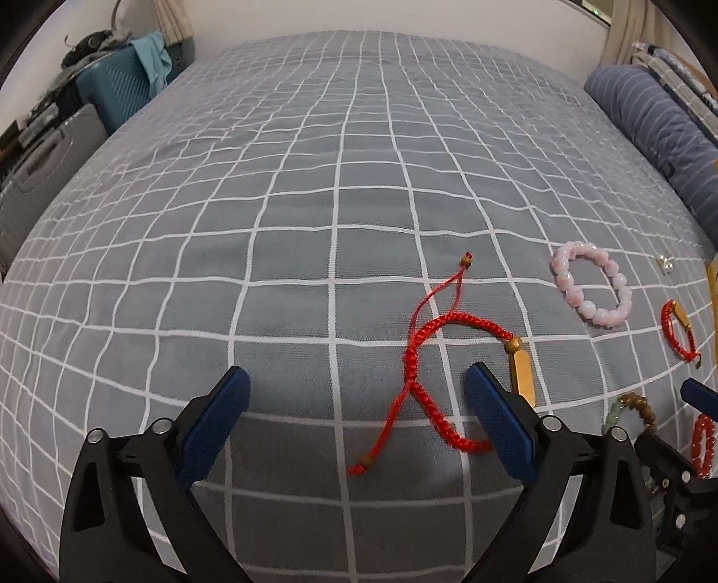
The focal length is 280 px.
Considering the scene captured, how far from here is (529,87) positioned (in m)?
0.494

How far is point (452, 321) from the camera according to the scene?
127 millimetres

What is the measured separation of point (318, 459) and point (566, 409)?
0.120 meters

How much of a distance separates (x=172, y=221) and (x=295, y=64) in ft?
2.028

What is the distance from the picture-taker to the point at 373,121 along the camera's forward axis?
26.7 centimetres

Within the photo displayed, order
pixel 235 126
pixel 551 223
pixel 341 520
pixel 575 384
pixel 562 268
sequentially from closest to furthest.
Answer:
pixel 341 520 → pixel 575 384 → pixel 562 268 → pixel 551 223 → pixel 235 126

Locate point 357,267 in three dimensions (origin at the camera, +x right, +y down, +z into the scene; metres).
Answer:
(0.000, -0.015, 0.147)

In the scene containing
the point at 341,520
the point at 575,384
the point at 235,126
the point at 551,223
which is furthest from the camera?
the point at 235,126

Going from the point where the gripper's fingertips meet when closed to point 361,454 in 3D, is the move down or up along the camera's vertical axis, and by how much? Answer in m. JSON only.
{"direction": "down", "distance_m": 0.029}

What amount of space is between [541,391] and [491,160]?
213 millimetres

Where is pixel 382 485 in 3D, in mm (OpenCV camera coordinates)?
(10, 76, 90)

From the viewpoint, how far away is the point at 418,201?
0.577 ft

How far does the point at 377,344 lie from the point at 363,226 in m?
0.075

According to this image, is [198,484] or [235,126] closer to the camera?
[198,484]

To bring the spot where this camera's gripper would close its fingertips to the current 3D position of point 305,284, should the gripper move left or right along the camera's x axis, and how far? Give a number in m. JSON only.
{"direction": "left", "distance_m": 0.027}

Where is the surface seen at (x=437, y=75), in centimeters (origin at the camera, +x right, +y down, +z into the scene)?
(17.6, -48.1, 44.4)

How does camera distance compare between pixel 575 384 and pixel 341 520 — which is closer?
pixel 341 520

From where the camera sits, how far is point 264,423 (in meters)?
0.103

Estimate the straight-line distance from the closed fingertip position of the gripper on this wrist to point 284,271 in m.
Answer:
0.063

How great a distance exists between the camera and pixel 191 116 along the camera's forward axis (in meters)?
0.345

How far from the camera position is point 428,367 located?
0.116 meters

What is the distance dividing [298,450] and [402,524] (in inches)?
2.11

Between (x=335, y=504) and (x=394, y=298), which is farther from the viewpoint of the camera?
(x=394, y=298)

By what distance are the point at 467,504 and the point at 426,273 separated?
0.380 feet

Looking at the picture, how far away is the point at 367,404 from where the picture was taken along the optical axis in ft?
0.356

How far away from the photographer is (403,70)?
0.450 m

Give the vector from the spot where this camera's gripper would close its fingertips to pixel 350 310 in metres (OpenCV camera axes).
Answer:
(-0.003, -0.027, 0.002)
